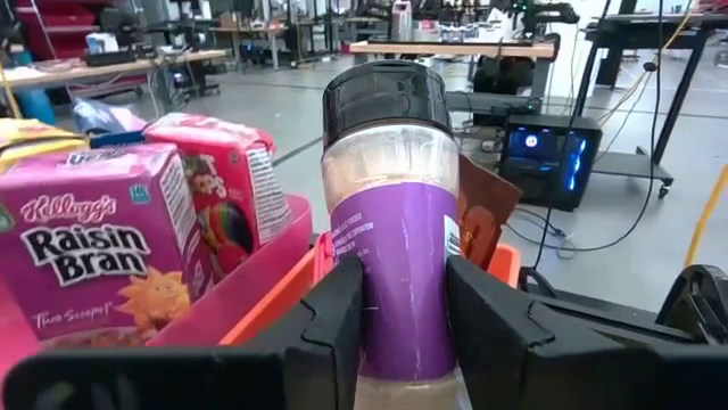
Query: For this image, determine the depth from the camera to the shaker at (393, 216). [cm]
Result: 9.8
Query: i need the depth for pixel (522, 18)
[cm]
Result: 223.1
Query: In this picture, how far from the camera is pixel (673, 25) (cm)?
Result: 192.3
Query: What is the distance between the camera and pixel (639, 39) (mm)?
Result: 2016
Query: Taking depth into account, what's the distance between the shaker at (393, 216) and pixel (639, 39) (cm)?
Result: 261.2
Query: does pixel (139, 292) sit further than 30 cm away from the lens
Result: No
